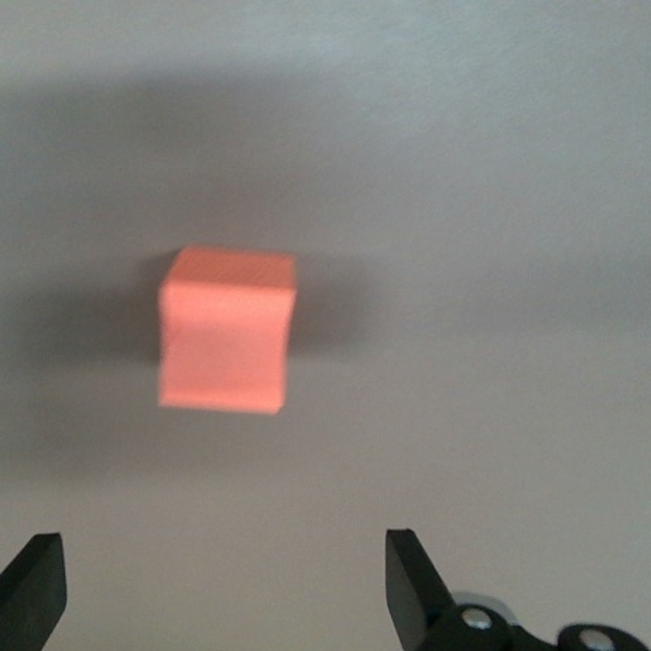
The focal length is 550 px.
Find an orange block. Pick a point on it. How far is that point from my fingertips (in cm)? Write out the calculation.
Where the fingertips would meet: pixel (226, 540), depth ~ 16.4 cm
Orange block: pixel (225, 302), depth ~ 25.9 cm
Ahead = object depth - fingertip depth = 25.9 - 16.4 = 9.5 cm
Right of the fingertips ~ -0.7 cm
Down from the fingertips ~ -7.8 cm
Distance = sqrt(ahead**2 + right**2 + down**2) = sqrt(9.5**2 + (-0.7)**2 + (-7.8)**2) = 12.3 cm
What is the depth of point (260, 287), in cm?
26.2
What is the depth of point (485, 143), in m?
0.276
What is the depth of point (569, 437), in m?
0.349
